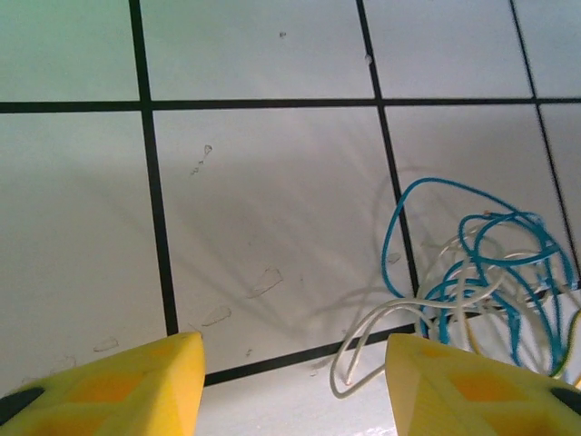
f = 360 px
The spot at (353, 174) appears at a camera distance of 15.3 cm.
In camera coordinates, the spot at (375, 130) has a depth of 16.0 cm.
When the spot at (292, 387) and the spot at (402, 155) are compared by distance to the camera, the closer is the spot at (292, 387).
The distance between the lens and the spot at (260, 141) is 14.2 cm.
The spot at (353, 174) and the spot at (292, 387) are 8.7 cm apart.
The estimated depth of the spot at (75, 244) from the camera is 11.7 cm.
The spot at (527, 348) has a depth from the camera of 16.6 cm.
